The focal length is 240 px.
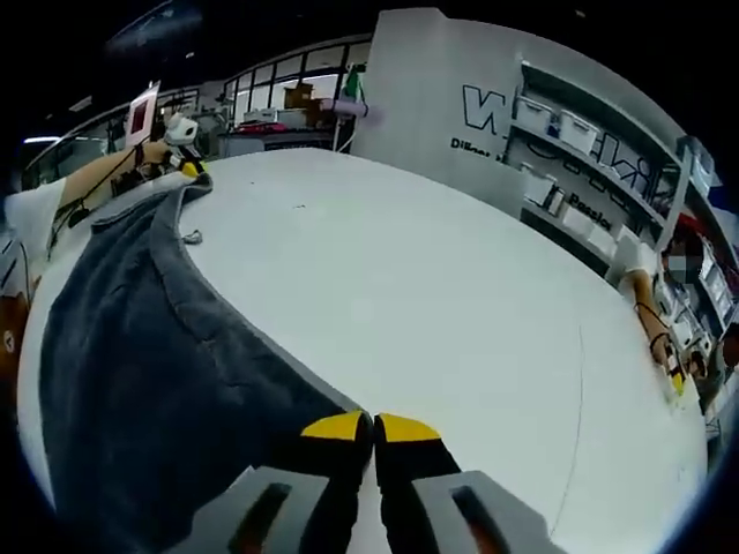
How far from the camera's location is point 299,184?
51.9 centimetres

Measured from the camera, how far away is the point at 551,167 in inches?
62.10

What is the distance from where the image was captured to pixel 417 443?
0.258 ft

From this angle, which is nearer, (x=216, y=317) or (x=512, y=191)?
(x=216, y=317)

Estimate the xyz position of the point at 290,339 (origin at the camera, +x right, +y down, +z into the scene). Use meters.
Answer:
(-0.068, 0.037, 0.194)

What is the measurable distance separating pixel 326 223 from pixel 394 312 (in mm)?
206

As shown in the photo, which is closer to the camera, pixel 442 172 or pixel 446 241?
pixel 446 241

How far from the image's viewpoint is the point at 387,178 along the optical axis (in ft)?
2.28

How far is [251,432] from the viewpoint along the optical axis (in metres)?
0.11

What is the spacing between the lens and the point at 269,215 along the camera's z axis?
0.37 metres

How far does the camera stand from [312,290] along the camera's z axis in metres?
0.25

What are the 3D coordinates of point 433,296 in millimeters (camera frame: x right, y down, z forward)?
(72, 1, 275)

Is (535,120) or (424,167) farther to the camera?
(424,167)

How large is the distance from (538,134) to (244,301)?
1.97m

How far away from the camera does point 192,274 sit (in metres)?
0.22

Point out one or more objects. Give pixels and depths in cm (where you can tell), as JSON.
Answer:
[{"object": "towel", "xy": [139, 358]}, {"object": "table", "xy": [439, 300], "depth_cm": 27.0}]

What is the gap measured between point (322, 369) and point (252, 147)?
2.53 m

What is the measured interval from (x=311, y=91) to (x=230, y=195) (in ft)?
9.19
